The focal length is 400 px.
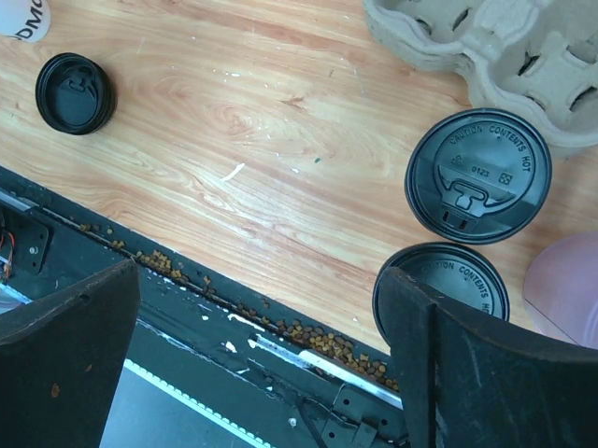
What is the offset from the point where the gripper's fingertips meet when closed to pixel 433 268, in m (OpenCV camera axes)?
(0.105, 0.013, 0.127)

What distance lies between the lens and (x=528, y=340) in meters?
0.08

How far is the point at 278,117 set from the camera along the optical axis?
422 millimetres

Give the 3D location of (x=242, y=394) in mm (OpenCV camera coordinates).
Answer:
(-64, 190, 444)

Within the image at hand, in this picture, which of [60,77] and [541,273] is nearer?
[541,273]

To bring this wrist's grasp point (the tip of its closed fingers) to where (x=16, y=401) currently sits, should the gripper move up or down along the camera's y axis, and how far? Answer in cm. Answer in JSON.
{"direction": "down", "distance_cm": 1.8}

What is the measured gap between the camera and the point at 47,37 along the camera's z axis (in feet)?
1.64

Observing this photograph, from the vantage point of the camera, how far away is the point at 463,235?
265 millimetres

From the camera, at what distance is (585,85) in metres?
0.31

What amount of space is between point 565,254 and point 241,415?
1.160 ft

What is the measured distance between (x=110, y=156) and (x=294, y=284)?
0.910 feet

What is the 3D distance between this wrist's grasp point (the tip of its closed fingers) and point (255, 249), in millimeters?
289

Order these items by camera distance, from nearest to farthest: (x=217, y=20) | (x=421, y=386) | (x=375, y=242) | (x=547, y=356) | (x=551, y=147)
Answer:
(x=547, y=356)
(x=421, y=386)
(x=551, y=147)
(x=375, y=242)
(x=217, y=20)

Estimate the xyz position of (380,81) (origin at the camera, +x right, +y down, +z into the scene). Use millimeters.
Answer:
(79, -139, 394)

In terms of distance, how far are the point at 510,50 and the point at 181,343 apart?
1.401 ft

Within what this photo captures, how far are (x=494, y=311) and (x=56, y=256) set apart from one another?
1.670ft

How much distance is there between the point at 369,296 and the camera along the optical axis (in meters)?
0.41

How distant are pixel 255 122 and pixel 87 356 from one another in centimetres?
35.6

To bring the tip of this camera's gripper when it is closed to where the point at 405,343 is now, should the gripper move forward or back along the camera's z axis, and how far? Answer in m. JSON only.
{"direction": "back", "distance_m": 0.031}

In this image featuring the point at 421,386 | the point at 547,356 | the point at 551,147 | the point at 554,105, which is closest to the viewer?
the point at 547,356

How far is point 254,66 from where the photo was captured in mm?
427

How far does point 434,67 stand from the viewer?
1.071ft

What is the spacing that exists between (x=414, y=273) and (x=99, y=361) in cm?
21.6

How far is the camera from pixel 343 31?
1.314ft

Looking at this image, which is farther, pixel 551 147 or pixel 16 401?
pixel 551 147

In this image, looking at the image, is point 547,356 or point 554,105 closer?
point 547,356

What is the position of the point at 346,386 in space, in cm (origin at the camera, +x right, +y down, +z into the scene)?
(4.8, 16.6, 41.3)
